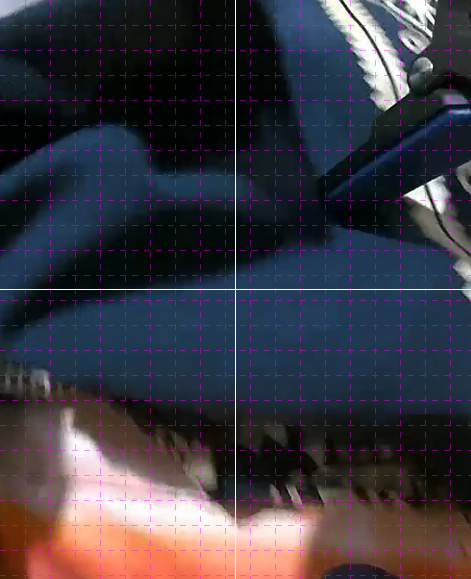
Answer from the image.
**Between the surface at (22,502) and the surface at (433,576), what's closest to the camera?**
surface at (433,576)

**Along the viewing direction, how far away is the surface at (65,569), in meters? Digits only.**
0.099

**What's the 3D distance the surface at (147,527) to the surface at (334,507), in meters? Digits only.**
0.051

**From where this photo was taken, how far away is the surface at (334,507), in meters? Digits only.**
0.107

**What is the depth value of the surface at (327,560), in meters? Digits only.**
0.098

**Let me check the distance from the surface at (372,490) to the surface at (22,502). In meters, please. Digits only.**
0.103

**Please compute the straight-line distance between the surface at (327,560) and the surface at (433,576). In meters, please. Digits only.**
0.029

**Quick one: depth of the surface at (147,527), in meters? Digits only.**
0.108

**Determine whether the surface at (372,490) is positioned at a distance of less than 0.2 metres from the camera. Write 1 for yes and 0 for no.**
1

